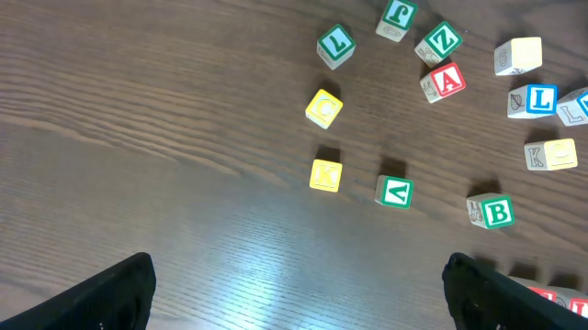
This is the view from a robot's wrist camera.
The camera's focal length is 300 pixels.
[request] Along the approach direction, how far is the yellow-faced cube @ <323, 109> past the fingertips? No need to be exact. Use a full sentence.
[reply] In the gripper's forward direction, the gap from the tips to the yellow-faced cube @ <323, 109> measures 0.24 m.
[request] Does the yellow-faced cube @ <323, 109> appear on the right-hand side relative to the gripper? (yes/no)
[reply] yes
